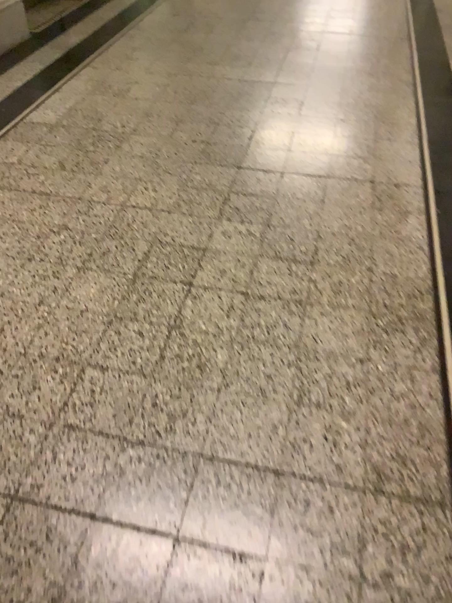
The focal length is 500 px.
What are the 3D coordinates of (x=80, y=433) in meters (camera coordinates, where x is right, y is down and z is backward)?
(-0.38, 0.36, -1.30)

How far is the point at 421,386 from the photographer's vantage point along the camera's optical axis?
141 centimetres

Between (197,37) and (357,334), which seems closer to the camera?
(357,334)

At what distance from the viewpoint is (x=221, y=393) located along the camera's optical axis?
1.40 metres

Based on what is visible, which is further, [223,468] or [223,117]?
[223,117]

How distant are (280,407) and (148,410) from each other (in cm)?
36

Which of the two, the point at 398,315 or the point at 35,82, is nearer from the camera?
the point at 398,315

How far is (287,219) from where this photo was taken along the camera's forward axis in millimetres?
2006

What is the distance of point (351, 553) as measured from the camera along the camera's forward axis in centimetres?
109

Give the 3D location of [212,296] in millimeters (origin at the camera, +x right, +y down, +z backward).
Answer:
(-44, 6, -1679)

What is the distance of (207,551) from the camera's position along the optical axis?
1.09 meters

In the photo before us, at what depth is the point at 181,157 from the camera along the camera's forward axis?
2.37 m

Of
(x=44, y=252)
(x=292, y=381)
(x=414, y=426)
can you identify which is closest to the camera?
(x=414, y=426)

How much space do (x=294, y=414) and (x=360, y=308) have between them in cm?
48

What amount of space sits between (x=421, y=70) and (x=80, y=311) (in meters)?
2.79

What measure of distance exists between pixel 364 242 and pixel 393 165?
645 mm

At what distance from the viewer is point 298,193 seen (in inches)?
84.5

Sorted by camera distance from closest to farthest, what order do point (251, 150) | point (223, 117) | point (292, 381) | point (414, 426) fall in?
point (414, 426) → point (292, 381) → point (251, 150) → point (223, 117)

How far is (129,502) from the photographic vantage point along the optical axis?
117 cm

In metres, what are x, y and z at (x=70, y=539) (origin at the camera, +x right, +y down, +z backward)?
(-0.34, 0.54, -1.11)

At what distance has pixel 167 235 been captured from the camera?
1.92 metres

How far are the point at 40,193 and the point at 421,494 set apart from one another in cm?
182

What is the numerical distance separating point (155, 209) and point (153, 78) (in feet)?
4.81
